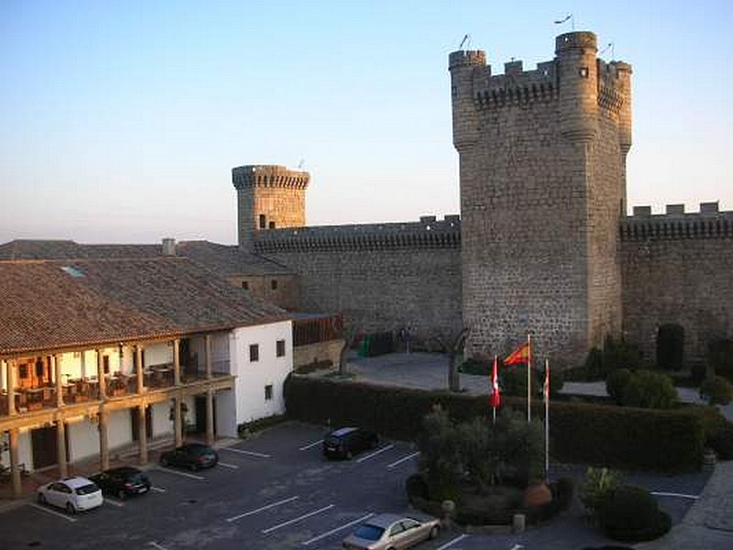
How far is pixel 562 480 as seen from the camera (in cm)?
2631

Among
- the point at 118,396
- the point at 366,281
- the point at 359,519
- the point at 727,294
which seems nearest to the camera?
the point at 359,519

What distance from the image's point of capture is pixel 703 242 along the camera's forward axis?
4250 centimetres

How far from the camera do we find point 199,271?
42.0 meters

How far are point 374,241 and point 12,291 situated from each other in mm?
26384

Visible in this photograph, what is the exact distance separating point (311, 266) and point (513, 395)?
2719cm

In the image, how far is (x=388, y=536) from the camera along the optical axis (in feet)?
72.2

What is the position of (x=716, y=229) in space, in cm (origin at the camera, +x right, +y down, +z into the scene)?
(1821, -236, 4191)

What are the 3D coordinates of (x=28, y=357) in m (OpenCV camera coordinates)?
(-12.22, 3.00, 29.11)

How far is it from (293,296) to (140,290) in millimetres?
22540

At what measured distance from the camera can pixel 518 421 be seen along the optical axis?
26656mm

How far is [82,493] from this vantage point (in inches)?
1059

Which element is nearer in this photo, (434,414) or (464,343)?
(434,414)

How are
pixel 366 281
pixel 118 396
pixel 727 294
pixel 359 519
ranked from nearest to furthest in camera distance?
pixel 359 519
pixel 118 396
pixel 727 294
pixel 366 281

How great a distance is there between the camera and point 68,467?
3212 centimetres

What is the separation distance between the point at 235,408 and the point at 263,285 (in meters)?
20.9

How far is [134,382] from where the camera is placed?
33719 mm

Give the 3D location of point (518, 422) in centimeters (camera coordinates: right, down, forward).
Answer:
(500, 485, 2655)

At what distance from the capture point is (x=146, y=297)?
36500mm

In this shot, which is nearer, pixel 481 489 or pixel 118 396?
pixel 481 489

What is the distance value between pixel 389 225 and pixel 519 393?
21919 mm

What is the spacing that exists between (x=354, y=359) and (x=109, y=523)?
25.9 metres
